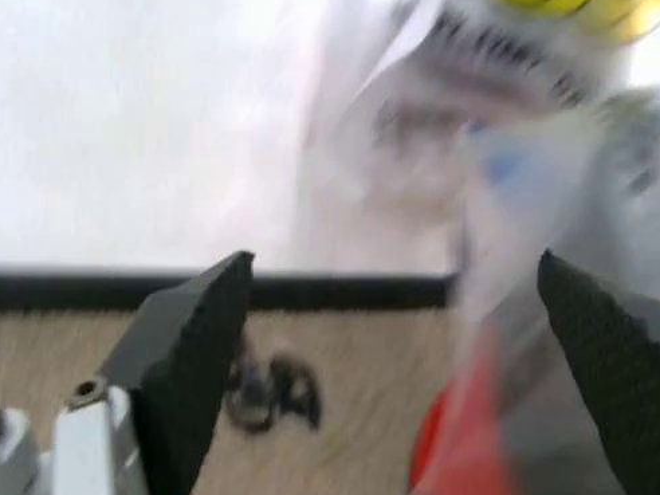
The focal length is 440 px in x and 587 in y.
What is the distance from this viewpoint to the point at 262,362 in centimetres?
51.7

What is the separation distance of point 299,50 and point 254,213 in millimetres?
145

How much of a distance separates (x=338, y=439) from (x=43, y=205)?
1.130 feet

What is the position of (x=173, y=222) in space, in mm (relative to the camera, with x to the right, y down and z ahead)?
(-159, -19, 458)

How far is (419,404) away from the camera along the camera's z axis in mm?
538

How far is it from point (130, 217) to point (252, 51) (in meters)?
0.182

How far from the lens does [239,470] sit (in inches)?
17.71

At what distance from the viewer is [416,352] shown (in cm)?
57.8

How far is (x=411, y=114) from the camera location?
39.0 centimetres

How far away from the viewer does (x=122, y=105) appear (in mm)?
382

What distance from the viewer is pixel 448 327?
1.996 ft

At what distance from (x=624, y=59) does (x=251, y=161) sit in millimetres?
325

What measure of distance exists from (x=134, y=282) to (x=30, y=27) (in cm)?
21.5

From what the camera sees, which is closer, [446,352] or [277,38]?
[277,38]

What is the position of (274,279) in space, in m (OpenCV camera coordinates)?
(-0.066, 0.029, 0.530)

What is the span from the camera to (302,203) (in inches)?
18.76

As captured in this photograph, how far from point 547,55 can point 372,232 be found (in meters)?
0.232

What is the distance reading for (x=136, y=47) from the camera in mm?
358

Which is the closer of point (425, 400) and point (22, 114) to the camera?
point (22, 114)

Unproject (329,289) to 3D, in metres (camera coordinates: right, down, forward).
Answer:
(0.000, 0.040, 0.555)

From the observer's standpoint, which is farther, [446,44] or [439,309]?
[439,309]
